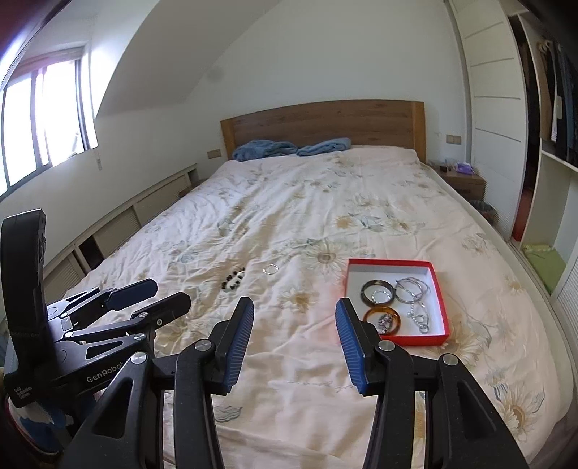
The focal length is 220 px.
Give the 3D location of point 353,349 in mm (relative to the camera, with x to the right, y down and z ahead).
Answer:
(27, 47, 90)

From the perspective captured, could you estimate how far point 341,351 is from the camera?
0.354 m

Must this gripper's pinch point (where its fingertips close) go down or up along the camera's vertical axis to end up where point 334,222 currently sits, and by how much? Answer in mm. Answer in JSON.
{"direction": "up", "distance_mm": 118}

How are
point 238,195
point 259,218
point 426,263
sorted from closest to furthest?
point 426,263 < point 259,218 < point 238,195

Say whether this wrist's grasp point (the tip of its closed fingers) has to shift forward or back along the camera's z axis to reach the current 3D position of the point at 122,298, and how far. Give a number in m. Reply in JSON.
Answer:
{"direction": "forward", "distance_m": 0.027}

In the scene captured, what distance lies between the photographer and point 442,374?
6.2 cm

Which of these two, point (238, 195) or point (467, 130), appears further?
point (467, 130)

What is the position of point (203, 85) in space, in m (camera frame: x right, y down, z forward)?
(-0.919, -1.629, 1.683)

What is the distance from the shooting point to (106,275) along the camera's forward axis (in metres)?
0.676

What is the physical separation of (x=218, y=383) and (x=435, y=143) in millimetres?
2235

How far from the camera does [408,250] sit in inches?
21.51

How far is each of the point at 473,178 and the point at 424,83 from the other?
92.2 centimetres

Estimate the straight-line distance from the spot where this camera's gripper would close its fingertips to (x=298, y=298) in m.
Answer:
0.367

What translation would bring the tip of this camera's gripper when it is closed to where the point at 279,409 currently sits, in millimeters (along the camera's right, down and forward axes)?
(-25, 219, 150)

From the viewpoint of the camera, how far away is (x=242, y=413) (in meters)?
0.269

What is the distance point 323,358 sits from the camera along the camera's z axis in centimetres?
35.1

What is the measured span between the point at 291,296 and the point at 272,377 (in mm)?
200

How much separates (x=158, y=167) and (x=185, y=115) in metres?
0.714

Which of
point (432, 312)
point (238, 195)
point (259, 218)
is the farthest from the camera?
point (238, 195)

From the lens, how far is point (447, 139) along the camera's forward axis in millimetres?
1521

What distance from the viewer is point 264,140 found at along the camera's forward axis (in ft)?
5.655

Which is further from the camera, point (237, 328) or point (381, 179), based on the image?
point (381, 179)

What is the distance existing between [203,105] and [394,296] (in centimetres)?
236.2

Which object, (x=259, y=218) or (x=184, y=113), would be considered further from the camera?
(x=184, y=113)

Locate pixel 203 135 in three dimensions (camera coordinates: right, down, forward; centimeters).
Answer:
(-96.4, -116.2, 200.1)

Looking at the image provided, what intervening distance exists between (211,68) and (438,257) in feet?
7.925

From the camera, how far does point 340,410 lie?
0.259 meters
